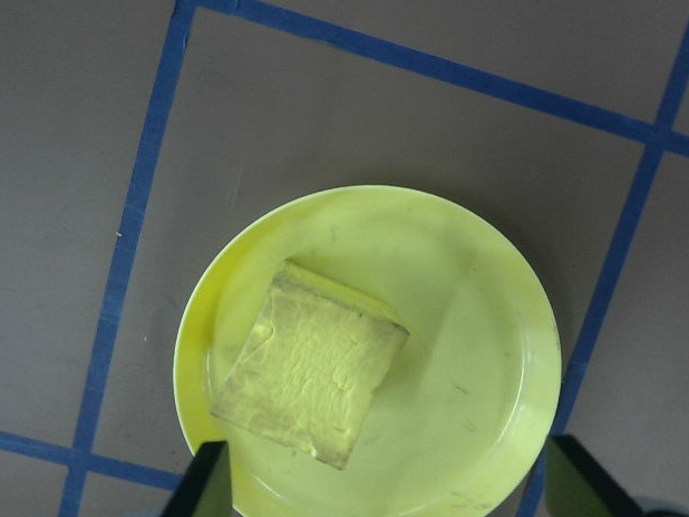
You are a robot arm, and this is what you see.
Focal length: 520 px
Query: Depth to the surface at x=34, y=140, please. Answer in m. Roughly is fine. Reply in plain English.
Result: The distance between the lens and the surface at x=34, y=140 is 0.24 m.
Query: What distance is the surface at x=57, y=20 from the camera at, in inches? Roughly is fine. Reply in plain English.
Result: The surface at x=57, y=20 is at a depth of 9 in.
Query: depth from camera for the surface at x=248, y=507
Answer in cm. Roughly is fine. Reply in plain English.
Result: The surface at x=248, y=507 lies at roughly 26 cm from the camera.
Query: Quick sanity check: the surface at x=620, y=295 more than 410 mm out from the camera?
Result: no
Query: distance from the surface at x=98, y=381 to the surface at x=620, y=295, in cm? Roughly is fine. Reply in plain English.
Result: The 3D distance between the surface at x=98, y=381 and the surface at x=620, y=295 comes to 27 cm.
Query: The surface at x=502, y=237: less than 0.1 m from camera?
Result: no
